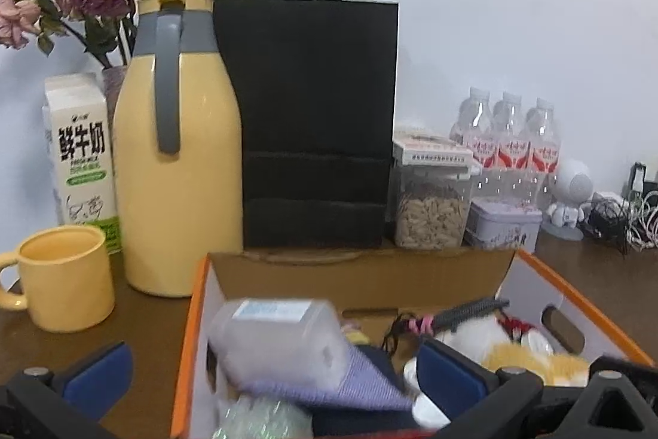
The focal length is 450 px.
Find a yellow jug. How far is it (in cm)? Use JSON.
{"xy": [176, 135], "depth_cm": 38.6}
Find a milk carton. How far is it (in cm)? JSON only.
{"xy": [76, 121], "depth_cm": 48.2}
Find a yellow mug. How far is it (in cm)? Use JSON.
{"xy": [63, 264], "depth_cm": 37.0}
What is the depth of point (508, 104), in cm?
61.6
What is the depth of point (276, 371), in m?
0.280
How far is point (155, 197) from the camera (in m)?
0.424
